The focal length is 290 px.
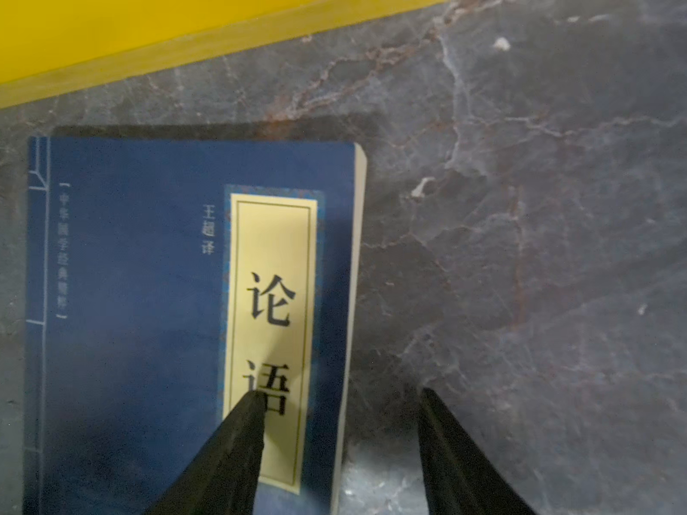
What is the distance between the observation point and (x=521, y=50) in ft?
0.284

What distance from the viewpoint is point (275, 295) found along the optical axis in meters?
0.100

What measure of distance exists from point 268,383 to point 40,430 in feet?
0.370

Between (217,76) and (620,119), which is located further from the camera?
(217,76)

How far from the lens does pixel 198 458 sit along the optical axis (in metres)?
0.066

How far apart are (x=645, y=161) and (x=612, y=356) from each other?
54mm

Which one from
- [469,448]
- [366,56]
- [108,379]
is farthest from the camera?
[108,379]

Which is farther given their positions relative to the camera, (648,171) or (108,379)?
(108,379)

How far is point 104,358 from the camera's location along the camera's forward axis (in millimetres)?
116

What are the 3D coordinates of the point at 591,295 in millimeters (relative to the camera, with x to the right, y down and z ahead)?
(75, 11, 88)

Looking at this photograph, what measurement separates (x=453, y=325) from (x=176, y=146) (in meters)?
0.114

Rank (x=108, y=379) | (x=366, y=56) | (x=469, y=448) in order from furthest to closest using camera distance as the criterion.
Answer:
(x=108, y=379)
(x=366, y=56)
(x=469, y=448)

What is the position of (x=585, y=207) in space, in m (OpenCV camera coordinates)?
(0.073, -0.014, 0.087)

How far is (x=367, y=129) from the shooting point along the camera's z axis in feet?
0.316

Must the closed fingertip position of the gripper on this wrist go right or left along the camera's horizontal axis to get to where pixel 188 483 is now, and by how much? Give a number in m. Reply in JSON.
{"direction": "left", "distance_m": 0.031}

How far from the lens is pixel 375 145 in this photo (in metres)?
0.096

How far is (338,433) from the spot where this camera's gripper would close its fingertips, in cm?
0.7

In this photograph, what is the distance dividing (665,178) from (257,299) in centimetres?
12.9

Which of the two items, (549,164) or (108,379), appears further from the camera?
(108,379)

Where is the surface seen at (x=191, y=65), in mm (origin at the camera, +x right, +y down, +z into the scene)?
(-57, -68, 106)

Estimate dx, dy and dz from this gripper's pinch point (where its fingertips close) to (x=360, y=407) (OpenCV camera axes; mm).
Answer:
(6, 1, 6)

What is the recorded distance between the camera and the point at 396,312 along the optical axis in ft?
0.323

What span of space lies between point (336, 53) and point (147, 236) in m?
0.093

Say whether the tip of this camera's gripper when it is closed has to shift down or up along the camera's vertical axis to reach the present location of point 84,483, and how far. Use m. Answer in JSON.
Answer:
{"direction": "down", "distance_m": 0.040}

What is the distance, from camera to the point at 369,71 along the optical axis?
0.311 feet

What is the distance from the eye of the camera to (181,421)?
11.0 centimetres

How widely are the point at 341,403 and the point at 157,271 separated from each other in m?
0.081
